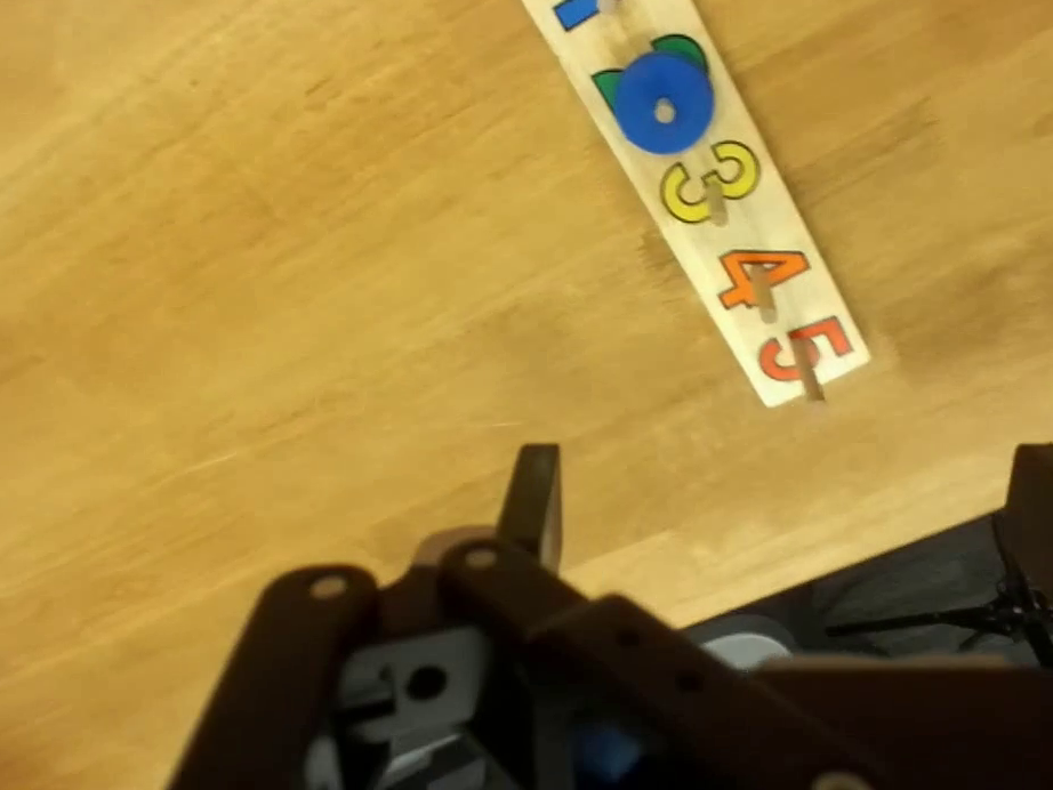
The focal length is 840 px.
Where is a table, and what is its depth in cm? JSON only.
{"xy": [249, 254], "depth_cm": 36.7}
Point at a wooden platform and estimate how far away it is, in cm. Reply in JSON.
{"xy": [752, 235], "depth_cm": 35.3}
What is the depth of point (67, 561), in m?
0.460
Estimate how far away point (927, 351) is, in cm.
39.4
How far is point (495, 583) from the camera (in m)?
0.108
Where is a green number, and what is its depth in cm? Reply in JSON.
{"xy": [683, 47], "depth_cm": 31.3}
